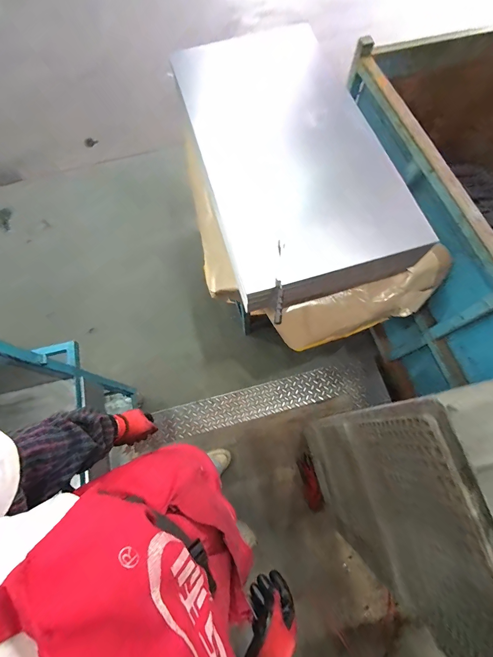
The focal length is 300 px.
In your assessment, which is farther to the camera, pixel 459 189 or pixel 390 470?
pixel 459 189

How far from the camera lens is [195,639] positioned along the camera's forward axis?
214 millimetres

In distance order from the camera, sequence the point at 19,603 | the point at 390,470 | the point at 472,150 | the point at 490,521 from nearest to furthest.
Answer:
the point at 19,603 → the point at 490,521 → the point at 390,470 → the point at 472,150

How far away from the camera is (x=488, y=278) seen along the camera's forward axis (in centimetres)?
91.7

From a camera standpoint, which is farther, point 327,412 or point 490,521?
point 327,412

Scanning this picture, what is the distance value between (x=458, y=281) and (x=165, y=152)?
2.388m

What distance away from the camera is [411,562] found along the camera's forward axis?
51.8 cm

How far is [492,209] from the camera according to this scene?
4.912ft

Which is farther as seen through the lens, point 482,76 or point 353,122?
point 482,76

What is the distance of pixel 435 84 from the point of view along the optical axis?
4.616 feet

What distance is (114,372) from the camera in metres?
1.826

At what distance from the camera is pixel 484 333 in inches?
42.38

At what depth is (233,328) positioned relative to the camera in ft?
5.993

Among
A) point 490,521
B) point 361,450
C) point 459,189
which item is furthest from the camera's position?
point 459,189

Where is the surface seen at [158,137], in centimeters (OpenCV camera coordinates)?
(-71.1, -154.1, 238.5)

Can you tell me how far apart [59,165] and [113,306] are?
120.2 centimetres

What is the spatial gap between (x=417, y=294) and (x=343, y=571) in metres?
1.056

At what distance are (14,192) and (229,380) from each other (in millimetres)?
2059

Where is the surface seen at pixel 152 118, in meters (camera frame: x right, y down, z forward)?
(-0.731, -1.643, 2.305)

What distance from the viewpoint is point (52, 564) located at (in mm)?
177

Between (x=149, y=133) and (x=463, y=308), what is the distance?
251.1 centimetres

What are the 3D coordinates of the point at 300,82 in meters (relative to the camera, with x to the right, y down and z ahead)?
(0.197, -0.899, 1.077)

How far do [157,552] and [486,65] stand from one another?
2050 mm
